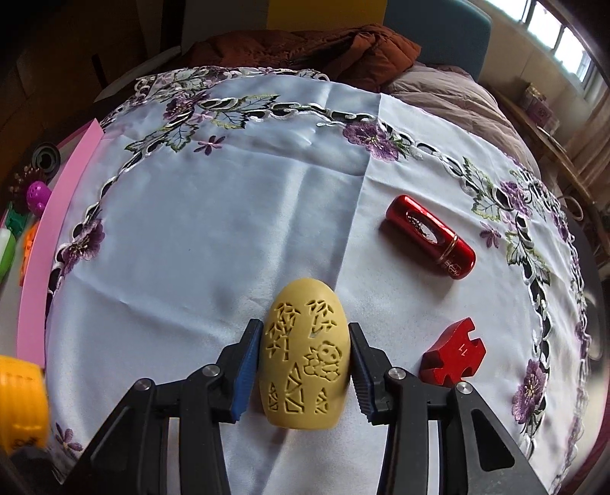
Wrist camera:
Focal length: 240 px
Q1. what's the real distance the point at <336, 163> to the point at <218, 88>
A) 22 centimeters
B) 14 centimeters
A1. A

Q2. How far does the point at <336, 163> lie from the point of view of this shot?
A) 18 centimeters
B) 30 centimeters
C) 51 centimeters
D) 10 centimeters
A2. A

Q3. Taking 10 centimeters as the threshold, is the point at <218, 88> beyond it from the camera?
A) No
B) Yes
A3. B

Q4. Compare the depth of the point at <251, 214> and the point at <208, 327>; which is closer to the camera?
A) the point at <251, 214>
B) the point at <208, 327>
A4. B

